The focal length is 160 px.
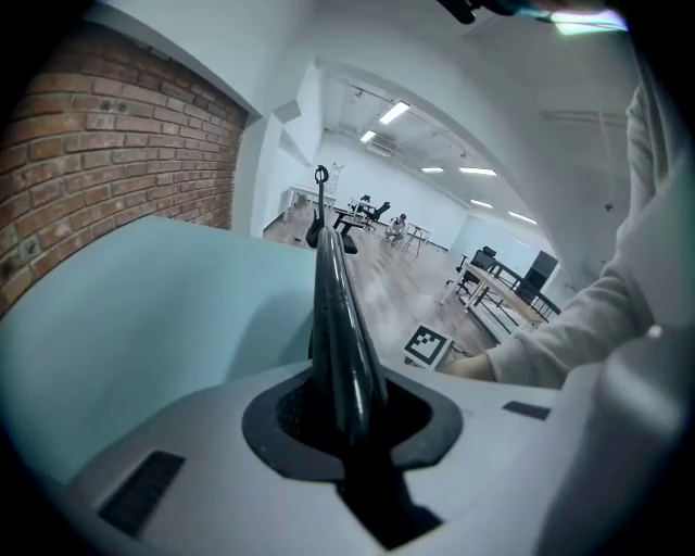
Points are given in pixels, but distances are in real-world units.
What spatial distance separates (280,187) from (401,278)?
2.930 metres

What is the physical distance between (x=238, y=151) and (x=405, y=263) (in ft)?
12.080

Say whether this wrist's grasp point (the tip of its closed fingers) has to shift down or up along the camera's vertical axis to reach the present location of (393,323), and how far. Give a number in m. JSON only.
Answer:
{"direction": "down", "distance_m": 0.463}

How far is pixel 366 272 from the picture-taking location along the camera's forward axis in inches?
103.92

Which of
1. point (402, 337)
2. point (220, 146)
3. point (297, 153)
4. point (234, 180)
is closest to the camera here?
point (220, 146)

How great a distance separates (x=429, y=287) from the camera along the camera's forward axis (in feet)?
9.957

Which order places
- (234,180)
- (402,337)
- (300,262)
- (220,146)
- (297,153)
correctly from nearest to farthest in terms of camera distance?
(300,262) → (220,146) → (234,180) → (402,337) → (297,153)

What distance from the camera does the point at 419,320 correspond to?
1.978 m

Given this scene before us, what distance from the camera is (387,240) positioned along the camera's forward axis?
5.207 metres

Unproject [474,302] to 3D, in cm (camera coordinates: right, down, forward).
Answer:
(259.8, 51.3, 284.4)

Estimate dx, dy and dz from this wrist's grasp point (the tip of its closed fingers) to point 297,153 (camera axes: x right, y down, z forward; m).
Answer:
(-1.069, -2.696, 2.818)

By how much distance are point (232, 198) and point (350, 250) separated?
1331 millimetres

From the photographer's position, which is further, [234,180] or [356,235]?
[356,235]

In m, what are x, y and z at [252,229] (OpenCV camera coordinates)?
(-0.964, -0.489, 1.507)

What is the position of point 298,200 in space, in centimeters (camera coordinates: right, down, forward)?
(-185.3, -293.7, 576.4)

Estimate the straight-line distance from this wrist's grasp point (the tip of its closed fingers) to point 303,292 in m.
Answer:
0.365

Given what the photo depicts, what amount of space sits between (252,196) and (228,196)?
218 millimetres

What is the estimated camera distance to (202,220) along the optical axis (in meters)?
0.927

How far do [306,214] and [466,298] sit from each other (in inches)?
188.03

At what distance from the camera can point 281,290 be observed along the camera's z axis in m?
0.428

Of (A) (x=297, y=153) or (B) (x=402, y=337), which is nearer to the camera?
(B) (x=402, y=337)

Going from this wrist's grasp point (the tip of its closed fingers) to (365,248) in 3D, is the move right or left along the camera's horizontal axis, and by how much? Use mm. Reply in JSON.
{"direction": "right", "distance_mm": 417}

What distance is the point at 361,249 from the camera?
11.677 ft

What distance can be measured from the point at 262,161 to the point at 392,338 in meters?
2.100

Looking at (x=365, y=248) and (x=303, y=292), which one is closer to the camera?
(x=303, y=292)

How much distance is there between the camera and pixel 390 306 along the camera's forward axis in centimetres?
202.8

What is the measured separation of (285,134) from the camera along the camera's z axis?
1.680 meters
